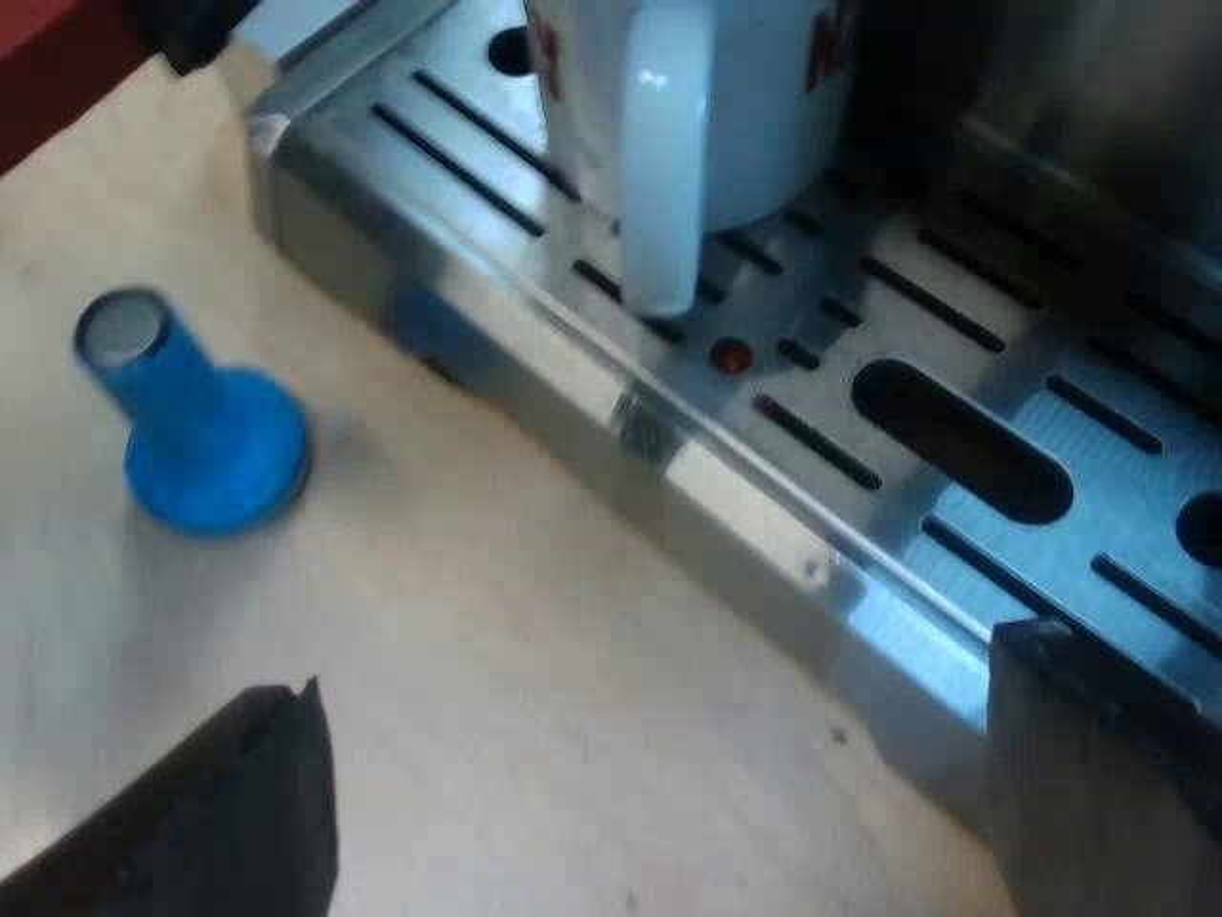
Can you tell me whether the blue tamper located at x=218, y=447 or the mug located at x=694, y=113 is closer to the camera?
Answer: The mug
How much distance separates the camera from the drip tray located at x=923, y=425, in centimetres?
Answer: ~28.6 centimetres
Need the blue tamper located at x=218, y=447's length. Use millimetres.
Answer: ~73 millimetres
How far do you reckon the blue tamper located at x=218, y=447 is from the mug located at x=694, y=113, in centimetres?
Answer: ~17.2 centimetres
